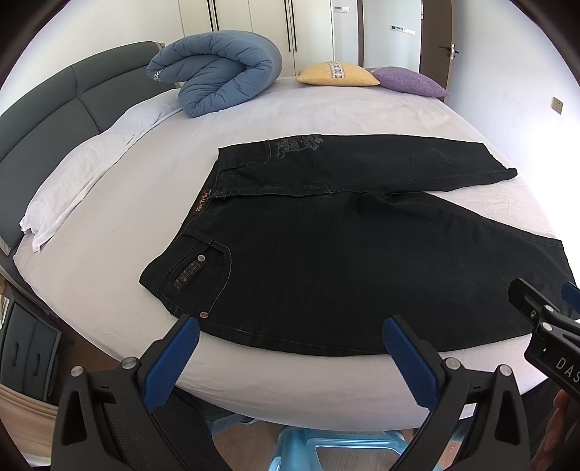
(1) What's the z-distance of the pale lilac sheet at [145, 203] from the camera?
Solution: ~41.8cm
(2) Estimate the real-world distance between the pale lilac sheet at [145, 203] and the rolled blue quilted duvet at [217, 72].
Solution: ~72.2cm
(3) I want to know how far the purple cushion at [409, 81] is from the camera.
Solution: ~80.5cm
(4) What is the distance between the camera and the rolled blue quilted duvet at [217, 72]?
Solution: ~71.1cm
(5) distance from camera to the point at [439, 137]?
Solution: ~50.3cm
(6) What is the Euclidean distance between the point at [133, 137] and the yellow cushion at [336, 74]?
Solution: ~102.7cm
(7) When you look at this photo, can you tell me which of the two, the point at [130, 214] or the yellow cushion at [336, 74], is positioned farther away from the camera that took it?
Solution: the yellow cushion at [336, 74]
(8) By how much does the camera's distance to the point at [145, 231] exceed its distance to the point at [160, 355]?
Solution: ~28.4cm
